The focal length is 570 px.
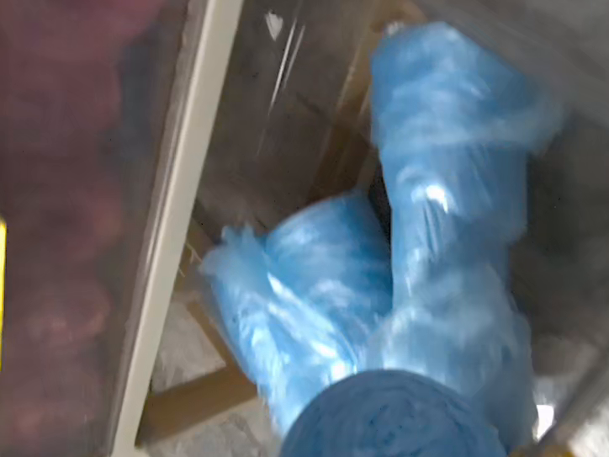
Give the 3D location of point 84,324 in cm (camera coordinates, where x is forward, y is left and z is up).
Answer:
(16.7, 5.9, -2.6)

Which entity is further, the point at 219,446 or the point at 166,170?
the point at 219,446

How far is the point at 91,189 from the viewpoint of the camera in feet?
0.479

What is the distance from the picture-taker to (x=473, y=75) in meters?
0.127

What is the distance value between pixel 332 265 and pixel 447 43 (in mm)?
67

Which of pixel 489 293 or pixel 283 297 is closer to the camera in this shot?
pixel 489 293

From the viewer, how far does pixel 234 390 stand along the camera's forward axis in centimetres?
23.6

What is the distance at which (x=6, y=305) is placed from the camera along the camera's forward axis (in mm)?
150

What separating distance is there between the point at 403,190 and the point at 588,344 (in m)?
0.076

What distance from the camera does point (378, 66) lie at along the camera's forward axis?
14.8 centimetres

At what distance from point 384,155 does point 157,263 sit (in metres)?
0.069

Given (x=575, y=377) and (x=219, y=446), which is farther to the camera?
(x=219, y=446)

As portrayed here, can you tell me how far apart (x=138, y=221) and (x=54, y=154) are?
2.7cm

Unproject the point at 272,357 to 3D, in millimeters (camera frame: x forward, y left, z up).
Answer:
(175, 9, -37)

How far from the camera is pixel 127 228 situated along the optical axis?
0.516ft

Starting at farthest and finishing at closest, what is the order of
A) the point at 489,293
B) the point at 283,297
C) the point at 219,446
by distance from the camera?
the point at 219,446 → the point at 283,297 → the point at 489,293

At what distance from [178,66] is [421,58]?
56 mm

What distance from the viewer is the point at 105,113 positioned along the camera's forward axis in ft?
0.450

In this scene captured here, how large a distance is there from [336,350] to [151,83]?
7.9 cm

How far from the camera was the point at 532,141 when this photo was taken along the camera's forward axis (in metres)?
0.132

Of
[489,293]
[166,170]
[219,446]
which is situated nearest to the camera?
[489,293]

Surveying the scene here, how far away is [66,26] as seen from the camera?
0.408ft

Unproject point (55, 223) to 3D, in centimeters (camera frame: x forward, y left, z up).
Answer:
(14.6, 5.7, 0.0)
